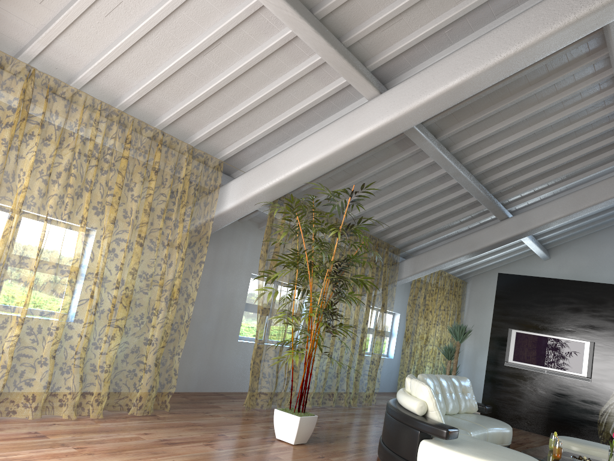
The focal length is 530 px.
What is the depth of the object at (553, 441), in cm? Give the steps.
Edges: (555, 431), (552, 449)
True span: about 18.4 cm
Span in the image = sqrt((555 - 552)^2 + (449 - 431)^2) = 18 px
Depth = focal length * true span / span in the image = 530 * 18.4 / 18 = 541.8 cm
